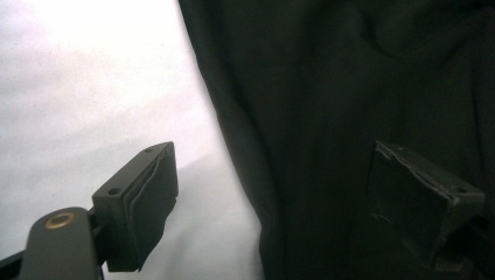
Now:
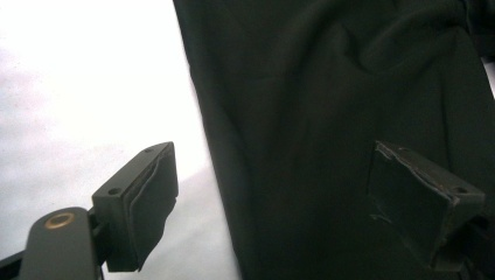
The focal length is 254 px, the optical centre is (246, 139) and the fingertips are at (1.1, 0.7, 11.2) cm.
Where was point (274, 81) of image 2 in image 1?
[287, 69]
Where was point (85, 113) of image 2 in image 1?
[88, 98]
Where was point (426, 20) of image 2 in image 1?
[448, 0]
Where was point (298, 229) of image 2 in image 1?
[319, 228]
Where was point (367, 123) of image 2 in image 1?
[389, 112]
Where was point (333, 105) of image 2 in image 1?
[351, 94]
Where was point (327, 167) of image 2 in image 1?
[348, 161]
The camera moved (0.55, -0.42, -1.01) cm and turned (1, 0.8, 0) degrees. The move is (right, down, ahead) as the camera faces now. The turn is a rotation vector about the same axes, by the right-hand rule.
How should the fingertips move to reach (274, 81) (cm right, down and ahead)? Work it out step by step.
In image 1: (287, 69)
Lens distortion: small
Without the rotation = (287, 69) rotated by (-1, -0.8, 0) degrees = (283, 74)
Disparity in x = 283 - 274 = 9 px, too small to triangulate
Estimated depth: about 15.7 cm
Right of the camera = (x - centre x) * depth / focal length = (274 - 246) * 15.7 / 254 = 1.7 cm
Down from the camera = (y - centre y) * depth / focal length = (81 - 139) * 15.7 / 254 = -3.6 cm
From the fingertips = (right, down, depth) - fingertips = (1.7, -3.6, 15.7) - (1.1, 0.7, 11.2) = (0.6, -4.3, 4.5) cm
Between the fingers? no
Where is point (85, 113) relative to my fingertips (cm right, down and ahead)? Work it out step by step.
In image 1: (88, 98)
Lens distortion: small
Without the rotation = (88, 98) rotated by (-1, -0.8, 0) degrees = (83, 102)
Disparity in y = 102 - 113 = -11 px
Pixels from centre = 102 - 139 = -37 px
Depth = (focal length * move down - pixels from centre * move ahead) / disparity = (254 * (-0.42) - (-37) * (-1.01)) / (-11) = (-106.68 - 37.37) / (-11) = -144.05 / (-11) = 13.1 cm
Right of the camera = (x - centre x) * depth / focal length = (85 - 246) * 13.1 / 254 = -8.3 cm
Down from the camera = (y - centre y) * depth / focal length = (113 - 139) * 13.1 / 254 = -1.3 cm
From the fingertips = (right, down, depth) - fingertips = (-8.3, -1.3, 13.1) - (1.1, 0.7, 11.2) = (-9.4, -2.0, 1.9) cm
Between the fingers? no
